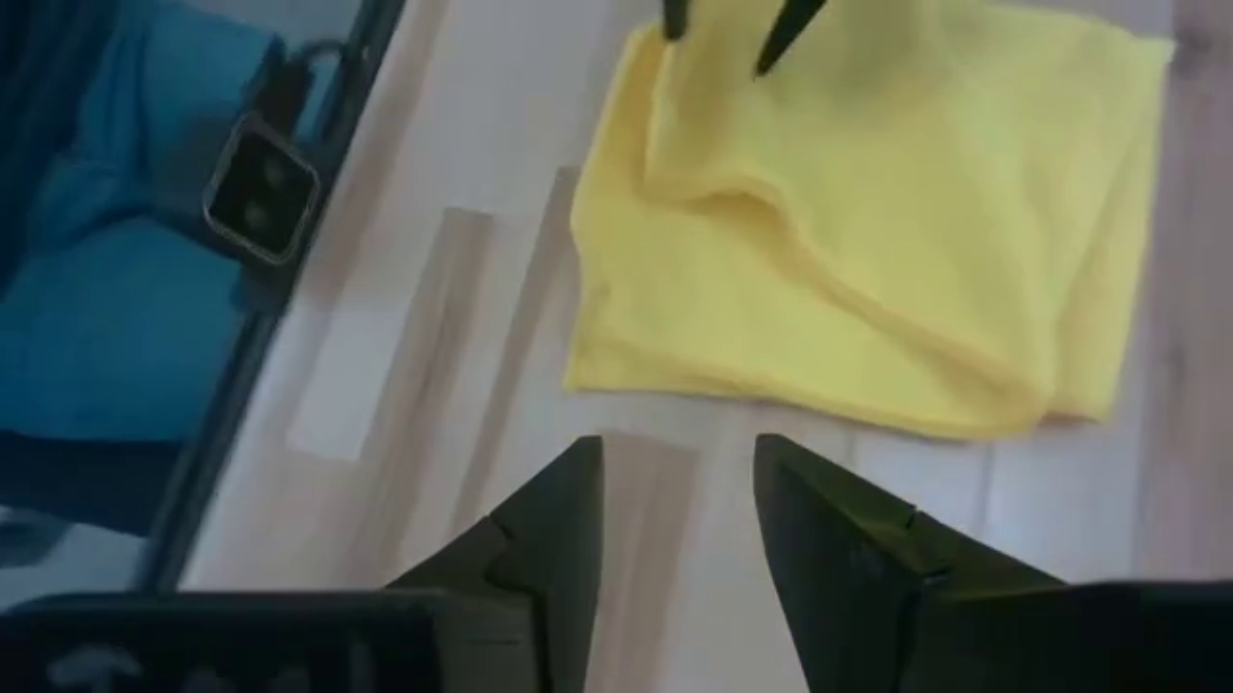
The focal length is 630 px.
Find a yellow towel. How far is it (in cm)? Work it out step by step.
Pixel: (862, 218)
Edge pixels: (584, 169), (1146, 242)
Size in the image = sqrt((1146 - 584)^2 + (242 - 169)^2) = 567 px
Real size ≈ 20.4 cm
Depth = focal length * real size / size in the image = 630 * 20.4 / 567 = 22.7 cm
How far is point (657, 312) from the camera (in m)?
0.232
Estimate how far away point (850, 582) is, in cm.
7.2
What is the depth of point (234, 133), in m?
0.223
